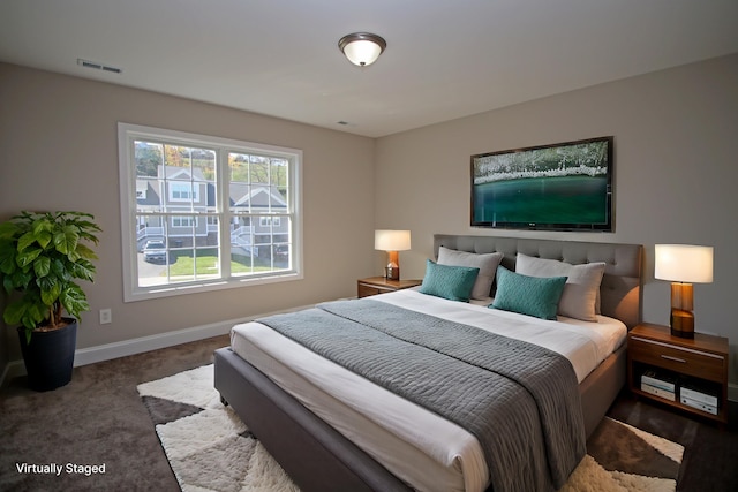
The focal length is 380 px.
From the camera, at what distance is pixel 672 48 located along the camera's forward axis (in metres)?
2.55

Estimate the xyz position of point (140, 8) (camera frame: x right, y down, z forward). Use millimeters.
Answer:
(-1277, -1325, 2094)

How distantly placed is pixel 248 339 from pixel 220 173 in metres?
2.31

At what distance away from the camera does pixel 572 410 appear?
75.2 inches

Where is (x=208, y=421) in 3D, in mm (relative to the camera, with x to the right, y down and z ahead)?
(-1047, 1141, 2443)

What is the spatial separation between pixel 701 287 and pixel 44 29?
4806 millimetres

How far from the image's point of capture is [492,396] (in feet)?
5.22

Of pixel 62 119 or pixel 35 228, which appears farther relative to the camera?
pixel 62 119

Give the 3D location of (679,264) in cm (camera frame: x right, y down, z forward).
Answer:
(210, 12, 254)

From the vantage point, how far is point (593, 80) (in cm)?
313

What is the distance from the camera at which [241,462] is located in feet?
6.72

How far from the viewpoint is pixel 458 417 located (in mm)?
1462

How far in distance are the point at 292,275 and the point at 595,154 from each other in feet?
11.4

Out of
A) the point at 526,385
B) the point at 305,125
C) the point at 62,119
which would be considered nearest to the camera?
the point at 526,385

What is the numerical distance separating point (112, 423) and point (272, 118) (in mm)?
3315

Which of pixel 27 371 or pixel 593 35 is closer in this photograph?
pixel 593 35

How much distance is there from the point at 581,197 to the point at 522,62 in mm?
1332

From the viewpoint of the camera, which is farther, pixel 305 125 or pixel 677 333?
pixel 305 125

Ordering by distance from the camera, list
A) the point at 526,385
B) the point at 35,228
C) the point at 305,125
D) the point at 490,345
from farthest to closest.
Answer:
1. the point at 305,125
2. the point at 35,228
3. the point at 490,345
4. the point at 526,385

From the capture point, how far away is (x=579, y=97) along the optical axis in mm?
3352

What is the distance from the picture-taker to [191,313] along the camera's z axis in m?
3.94

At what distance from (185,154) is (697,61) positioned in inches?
176

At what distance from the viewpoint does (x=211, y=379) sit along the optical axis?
3047 mm
